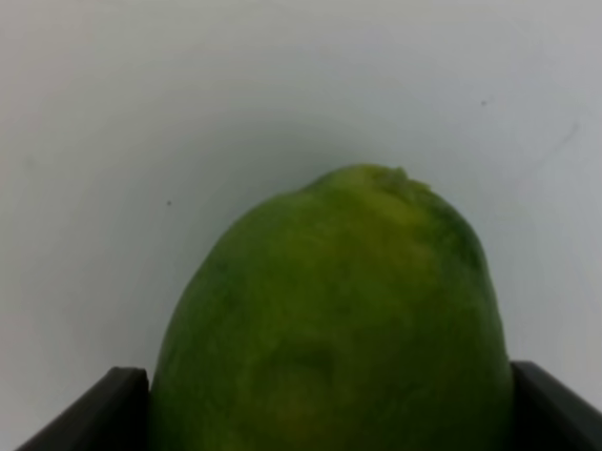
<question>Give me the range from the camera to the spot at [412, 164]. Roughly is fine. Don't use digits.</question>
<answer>thirteen centimetres</answer>
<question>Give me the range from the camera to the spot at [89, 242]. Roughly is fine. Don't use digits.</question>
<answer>fourteen centimetres</answer>
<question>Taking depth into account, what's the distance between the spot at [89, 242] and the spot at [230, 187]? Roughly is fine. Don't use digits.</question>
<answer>three centimetres</answer>
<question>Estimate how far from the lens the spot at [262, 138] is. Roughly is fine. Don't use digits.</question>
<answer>thirteen centimetres</answer>
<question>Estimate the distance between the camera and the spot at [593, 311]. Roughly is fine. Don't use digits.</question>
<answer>fourteen centimetres</answer>
